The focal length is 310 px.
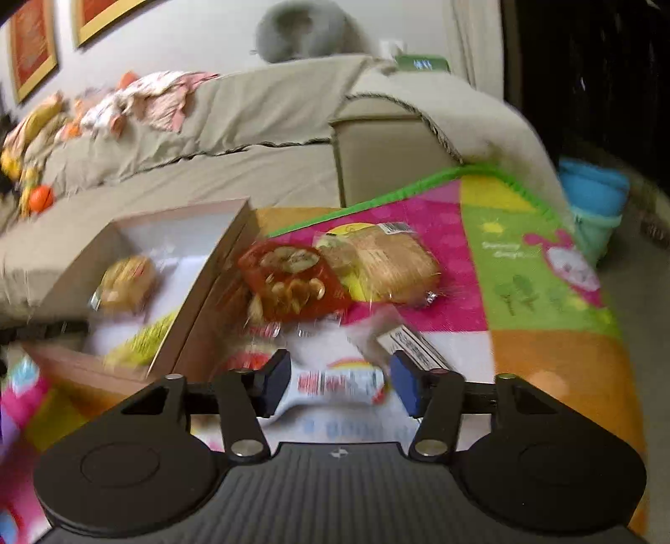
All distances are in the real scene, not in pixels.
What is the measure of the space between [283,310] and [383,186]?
0.728 feet

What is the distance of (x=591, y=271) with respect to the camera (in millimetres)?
261

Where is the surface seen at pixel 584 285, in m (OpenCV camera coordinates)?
(0.239, 0.003, 0.237)

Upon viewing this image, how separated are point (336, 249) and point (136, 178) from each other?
3.397 feet

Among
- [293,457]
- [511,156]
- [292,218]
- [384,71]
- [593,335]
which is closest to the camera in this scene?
[293,457]

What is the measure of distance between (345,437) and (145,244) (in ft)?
0.979

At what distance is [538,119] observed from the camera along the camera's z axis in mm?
561

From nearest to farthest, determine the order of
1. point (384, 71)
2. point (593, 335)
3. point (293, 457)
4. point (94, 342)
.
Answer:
point (293, 457)
point (593, 335)
point (94, 342)
point (384, 71)

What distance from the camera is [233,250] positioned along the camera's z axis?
0.241 meters

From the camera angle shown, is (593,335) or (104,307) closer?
(593,335)

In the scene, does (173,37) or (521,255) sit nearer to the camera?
(521,255)

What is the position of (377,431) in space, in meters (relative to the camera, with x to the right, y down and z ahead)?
(0.023, 0.089, 0.170)

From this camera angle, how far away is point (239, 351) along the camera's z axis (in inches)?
8.63

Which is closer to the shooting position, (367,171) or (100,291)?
(100,291)

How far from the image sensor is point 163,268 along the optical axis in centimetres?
31.2

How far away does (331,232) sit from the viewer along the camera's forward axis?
33.6cm

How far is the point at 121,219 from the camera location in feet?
0.956

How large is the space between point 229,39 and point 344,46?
0.441m

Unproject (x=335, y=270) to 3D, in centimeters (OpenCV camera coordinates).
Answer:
(-0.3, -1.0, 26.8)

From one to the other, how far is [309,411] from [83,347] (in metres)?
0.249

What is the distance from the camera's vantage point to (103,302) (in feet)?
0.795

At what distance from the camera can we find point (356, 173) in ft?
1.195

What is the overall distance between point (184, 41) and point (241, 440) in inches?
56.68
